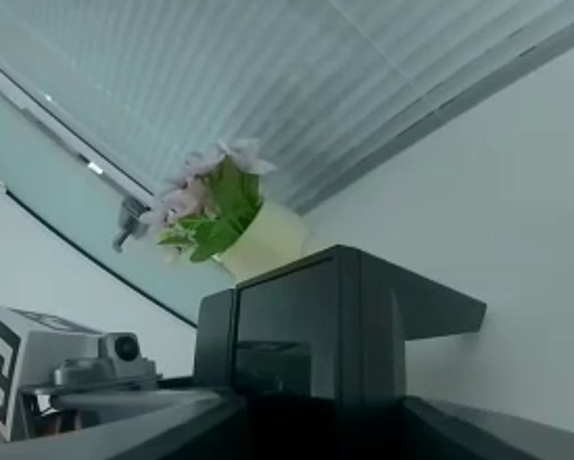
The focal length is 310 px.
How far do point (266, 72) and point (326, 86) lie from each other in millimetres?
83

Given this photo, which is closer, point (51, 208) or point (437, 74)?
point (437, 74)

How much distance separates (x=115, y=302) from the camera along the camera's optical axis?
1441mm

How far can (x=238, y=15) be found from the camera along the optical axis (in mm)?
343

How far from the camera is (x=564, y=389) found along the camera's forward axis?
0.11 metres

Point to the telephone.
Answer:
(324, 375)

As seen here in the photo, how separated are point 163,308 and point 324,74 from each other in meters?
1.48

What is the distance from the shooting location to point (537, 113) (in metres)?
0.21

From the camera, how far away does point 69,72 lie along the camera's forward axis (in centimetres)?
51.5

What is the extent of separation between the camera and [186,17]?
0.37 m

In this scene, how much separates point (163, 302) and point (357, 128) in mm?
1379

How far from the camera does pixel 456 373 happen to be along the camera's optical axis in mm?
169

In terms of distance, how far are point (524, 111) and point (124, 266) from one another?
1.45 m

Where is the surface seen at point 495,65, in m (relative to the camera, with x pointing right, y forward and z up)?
(0.216, 0.270, 0.176)

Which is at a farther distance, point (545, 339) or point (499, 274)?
point (499, 274)

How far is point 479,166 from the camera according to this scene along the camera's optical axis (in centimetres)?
24.7

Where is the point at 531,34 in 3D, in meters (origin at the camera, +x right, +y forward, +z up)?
(0.235, 0.229, 0.197)

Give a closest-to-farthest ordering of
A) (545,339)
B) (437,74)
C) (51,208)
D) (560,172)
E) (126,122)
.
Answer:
(545,339) < (560,172) < (437,74) < (126,122) < (51,208)
